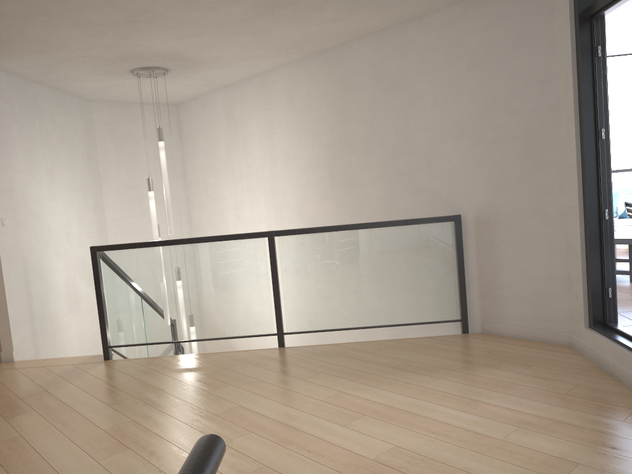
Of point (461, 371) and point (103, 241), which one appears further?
point (103, 241)

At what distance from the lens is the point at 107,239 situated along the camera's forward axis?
715 cm

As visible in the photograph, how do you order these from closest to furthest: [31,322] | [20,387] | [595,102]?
[595,102]
[20,387]
[31,322]

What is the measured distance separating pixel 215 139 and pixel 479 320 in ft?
13.9

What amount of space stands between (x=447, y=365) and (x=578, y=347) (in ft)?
3.10

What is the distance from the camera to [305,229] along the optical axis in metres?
4.58

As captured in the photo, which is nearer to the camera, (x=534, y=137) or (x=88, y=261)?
(x=534, y=137)

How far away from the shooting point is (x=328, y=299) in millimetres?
4649

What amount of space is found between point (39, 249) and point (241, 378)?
115 inches

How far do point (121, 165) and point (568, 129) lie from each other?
18.3 ft

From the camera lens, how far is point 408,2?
14.0 feet

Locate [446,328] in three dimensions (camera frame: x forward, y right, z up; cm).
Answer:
(486, 116, -81)

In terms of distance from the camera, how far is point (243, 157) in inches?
268

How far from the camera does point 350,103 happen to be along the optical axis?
537 centimetres

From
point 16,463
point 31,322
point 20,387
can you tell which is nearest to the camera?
point 16,463

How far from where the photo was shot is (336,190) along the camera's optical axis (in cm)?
567

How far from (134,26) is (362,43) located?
6.80 feet

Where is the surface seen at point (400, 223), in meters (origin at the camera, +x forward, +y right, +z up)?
(4.54, 0.70, 0.12)

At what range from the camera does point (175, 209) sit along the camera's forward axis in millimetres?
7823

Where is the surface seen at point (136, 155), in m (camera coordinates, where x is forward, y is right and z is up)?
(7.43, -2.44, 1.10)

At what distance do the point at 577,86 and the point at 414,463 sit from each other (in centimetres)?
265

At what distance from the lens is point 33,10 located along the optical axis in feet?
12.2

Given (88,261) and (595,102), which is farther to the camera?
(88,261)
